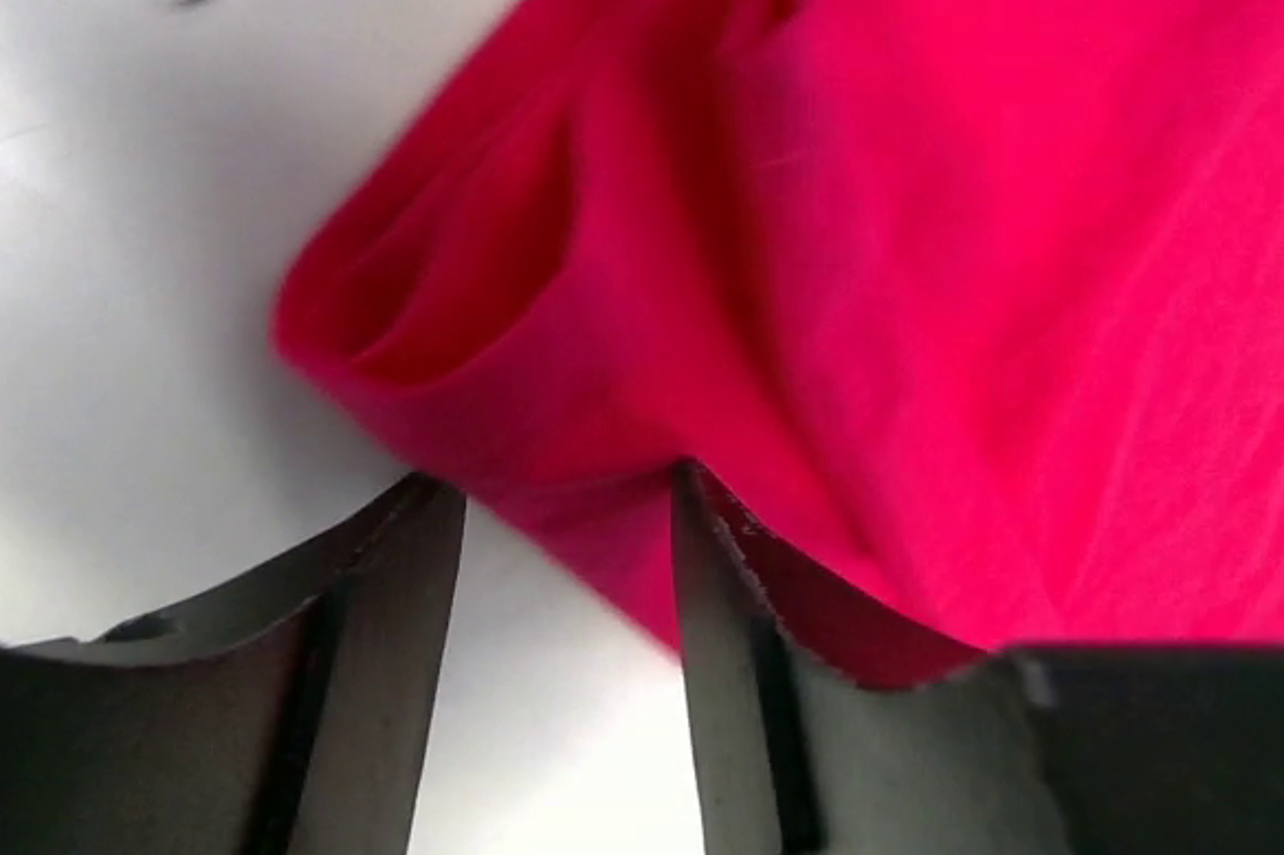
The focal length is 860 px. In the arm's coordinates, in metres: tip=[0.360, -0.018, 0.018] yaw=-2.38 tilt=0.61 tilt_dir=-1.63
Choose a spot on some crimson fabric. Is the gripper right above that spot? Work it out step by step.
Crimson fabric: at (867, 185)
Spot straight below the gripper: (562, 474)
Offset right in the image ≈ 0.060 m
Offset up in the image ≈ 0.044 m
Image right, in the arm's axes = (cos(yaw), sin(yaw)) = (cos(-2.38), sin(-2.38)) = (-0.724, -0.690)
Image up, in the arm's axes = (-sin(yaw), cos(yaw)) = (0.690, -0.724)
Move = offset right * image right + offset up * image up = 0.060 * (-0.724, -0.690) + 0.044 * (0.690, -0.724) = (-0.013, -0.073) m
Goal = tip + move = (0.360, -0.018) + (-0.013, -0.073) = (0.347, -0.091) m
Length of the move = sqrt((-0.013)^2 + (-0.073)^2) = 0.074 m
Lined up (within 0.02 m)? 0.074 >= 0.02, so no
